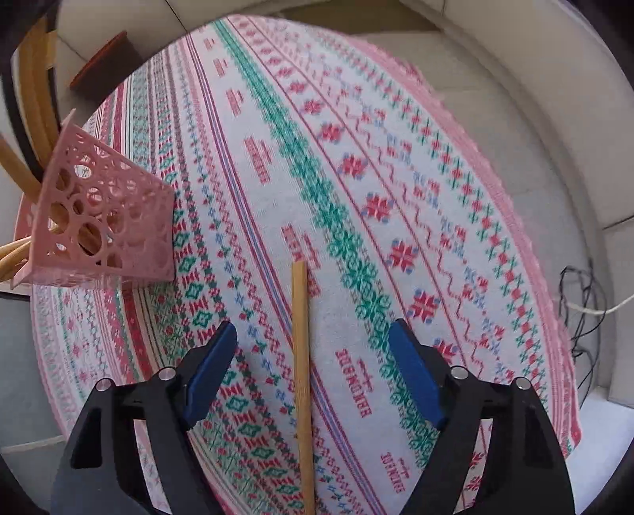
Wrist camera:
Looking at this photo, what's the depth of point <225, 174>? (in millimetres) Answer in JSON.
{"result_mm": 144}
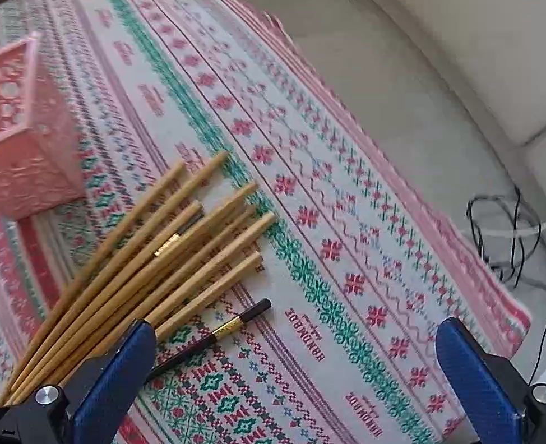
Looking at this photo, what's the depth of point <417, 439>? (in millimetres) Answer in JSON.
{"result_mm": 190}
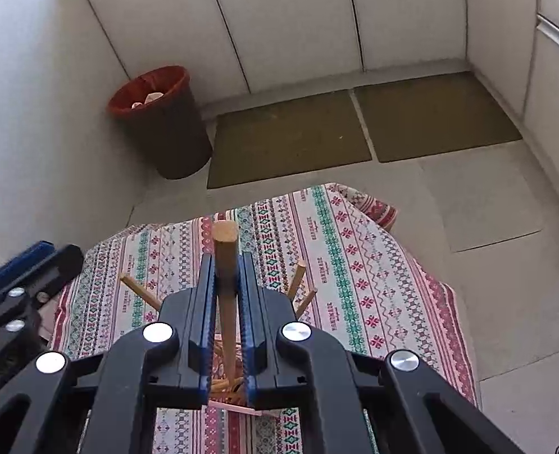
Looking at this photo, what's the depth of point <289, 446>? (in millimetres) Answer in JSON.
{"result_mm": 343}
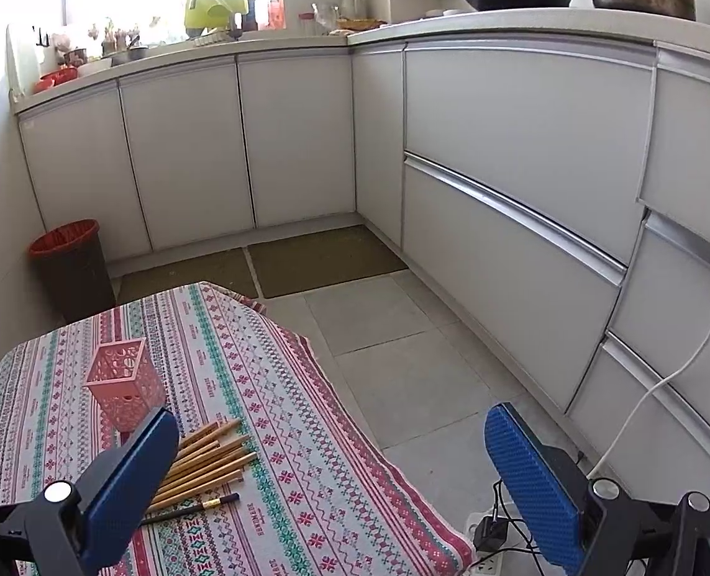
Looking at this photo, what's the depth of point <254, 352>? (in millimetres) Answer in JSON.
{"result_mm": 557}
